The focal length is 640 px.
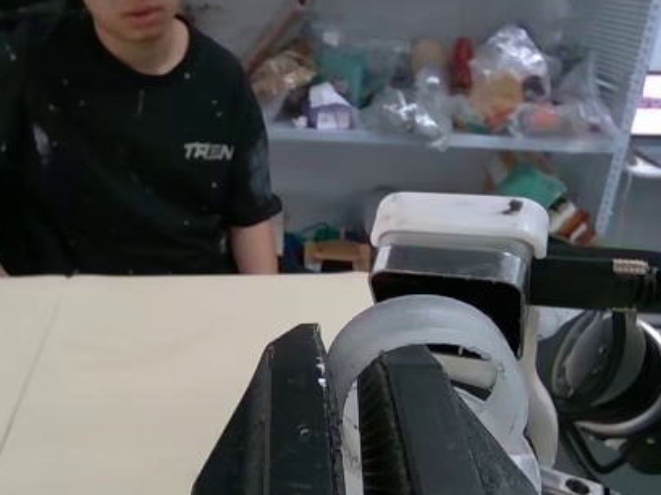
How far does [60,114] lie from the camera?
0.904m

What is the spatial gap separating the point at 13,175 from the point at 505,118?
1.139m

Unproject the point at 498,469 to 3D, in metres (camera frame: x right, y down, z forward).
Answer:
(0.018, 0.024, 0.068)

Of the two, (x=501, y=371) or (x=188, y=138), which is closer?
(x=501, y=371)

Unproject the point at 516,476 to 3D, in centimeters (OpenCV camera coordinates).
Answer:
(2.0, 2.5, 6.8)

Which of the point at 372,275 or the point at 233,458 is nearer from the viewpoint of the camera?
the point at 233,458

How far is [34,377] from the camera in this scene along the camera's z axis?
505mm

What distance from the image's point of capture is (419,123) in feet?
5.123

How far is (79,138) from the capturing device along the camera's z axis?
3.012 feet

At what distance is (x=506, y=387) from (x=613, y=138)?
5.652 ft

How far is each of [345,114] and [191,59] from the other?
687mm

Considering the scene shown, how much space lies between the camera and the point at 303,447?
0.218 feet

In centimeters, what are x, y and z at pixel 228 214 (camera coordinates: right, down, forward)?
(-17.4, -5.5, 107.8)

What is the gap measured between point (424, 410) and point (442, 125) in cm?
155.4

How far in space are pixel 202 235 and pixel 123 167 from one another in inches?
6.77

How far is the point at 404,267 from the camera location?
6.15 inches

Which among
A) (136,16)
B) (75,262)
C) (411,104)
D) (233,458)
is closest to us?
(233,458)

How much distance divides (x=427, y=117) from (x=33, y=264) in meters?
0.967

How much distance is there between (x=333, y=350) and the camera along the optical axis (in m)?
0.101

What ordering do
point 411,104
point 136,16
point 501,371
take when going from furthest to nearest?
point 411,104 → point 136,16 → point 501,371

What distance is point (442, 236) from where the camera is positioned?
163mm

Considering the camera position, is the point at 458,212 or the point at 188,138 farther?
the point at 188,138

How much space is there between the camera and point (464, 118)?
161.2 cm
